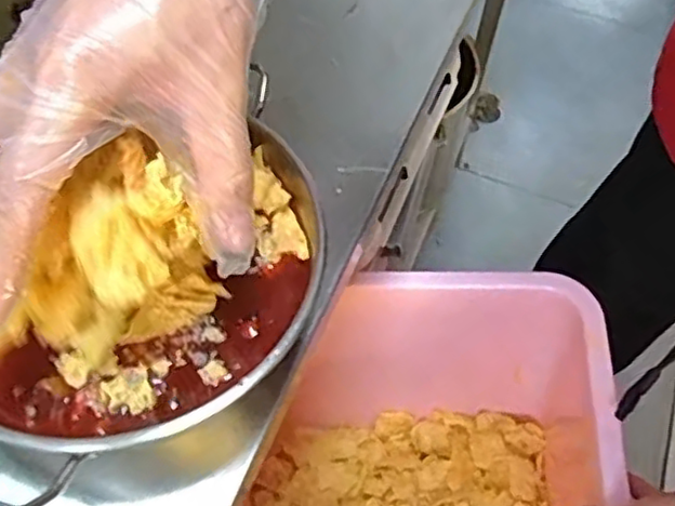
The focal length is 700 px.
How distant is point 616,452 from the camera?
1.804ft

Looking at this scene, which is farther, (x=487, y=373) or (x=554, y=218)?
(x=554, y=218)

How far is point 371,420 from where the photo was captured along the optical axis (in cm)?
87.8

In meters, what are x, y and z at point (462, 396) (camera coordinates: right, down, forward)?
(0.149, 0.170, 0.848)

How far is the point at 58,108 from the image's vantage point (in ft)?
0.780

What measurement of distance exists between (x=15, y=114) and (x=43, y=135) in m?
0.015

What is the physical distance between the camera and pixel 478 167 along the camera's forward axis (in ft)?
4.648

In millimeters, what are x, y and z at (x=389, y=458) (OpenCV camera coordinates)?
(63, 248, 861)

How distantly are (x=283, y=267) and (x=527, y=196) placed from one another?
1.070m

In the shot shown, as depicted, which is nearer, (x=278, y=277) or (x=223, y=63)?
(x=223, y=63)

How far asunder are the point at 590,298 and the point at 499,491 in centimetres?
25.3

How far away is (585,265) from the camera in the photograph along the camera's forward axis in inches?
33.73

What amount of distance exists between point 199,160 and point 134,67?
0.041m

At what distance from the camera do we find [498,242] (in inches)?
50.77

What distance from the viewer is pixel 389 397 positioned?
34.51 inches

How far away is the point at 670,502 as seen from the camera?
466mm

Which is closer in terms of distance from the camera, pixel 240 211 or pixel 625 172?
pixel 240 211

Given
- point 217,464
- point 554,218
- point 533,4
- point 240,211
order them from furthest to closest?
point 533,4 → point 554,218 → point 217,464 → point 240,211

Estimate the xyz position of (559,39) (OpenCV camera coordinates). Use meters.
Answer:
(0.509, -0.489, 1.595)

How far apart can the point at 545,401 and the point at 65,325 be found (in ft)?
2.009

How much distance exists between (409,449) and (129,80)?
0.700m

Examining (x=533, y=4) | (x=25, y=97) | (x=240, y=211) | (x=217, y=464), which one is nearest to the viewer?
(x=25, y=97)

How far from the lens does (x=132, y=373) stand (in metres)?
0.308
